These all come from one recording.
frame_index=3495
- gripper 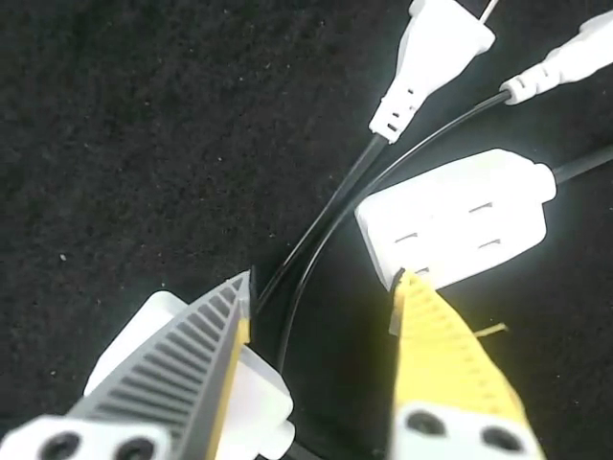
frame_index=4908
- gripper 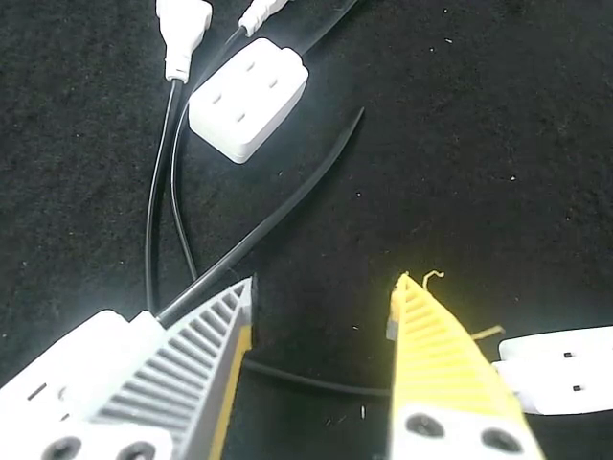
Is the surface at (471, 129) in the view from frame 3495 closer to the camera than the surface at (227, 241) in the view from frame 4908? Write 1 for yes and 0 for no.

1

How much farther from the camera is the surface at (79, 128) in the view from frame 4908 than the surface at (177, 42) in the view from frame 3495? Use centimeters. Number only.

6.0

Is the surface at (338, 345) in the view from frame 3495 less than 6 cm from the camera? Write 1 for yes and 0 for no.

0

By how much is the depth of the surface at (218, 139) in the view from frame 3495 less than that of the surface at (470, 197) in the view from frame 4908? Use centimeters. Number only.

7.6

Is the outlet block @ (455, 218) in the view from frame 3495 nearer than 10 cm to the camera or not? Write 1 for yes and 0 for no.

0

